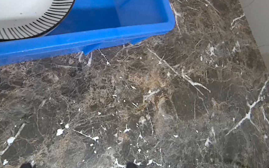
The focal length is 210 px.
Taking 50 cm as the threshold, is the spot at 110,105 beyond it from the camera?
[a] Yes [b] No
[b]
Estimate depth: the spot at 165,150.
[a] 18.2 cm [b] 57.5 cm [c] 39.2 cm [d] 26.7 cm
[c]
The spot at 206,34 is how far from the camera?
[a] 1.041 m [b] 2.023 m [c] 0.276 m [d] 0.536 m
[d]
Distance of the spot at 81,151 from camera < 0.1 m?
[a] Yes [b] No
[b]
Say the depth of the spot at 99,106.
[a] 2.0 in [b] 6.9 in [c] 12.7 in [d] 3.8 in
[c]
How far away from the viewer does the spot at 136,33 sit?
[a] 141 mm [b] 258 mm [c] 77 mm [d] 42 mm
[b]
